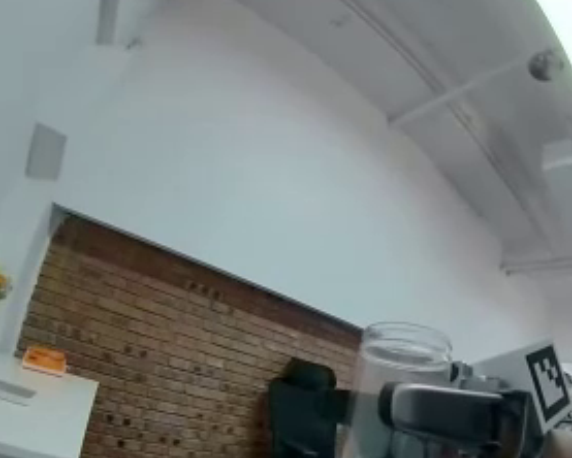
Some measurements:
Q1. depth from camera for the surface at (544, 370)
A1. About 16.7 cm

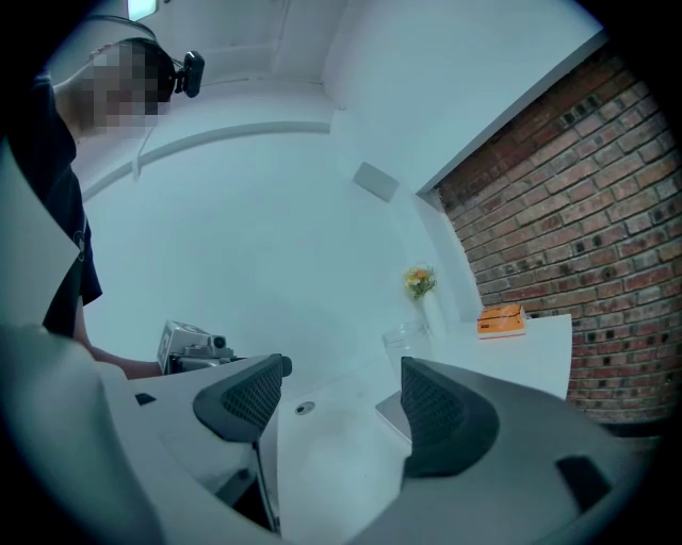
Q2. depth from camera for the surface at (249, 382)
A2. About 5.7 cm

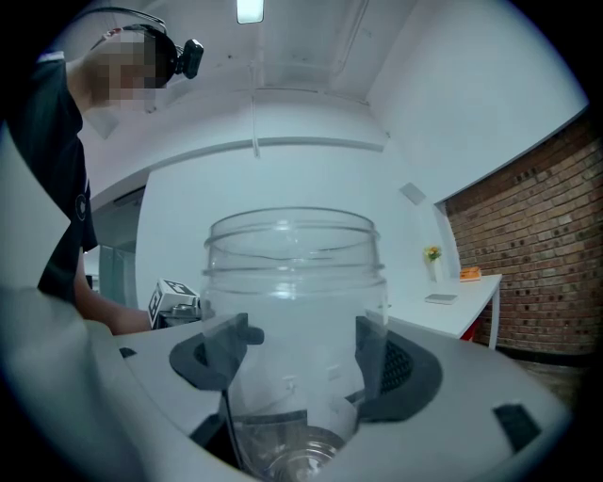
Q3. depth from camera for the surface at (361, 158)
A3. About 112.5 cm

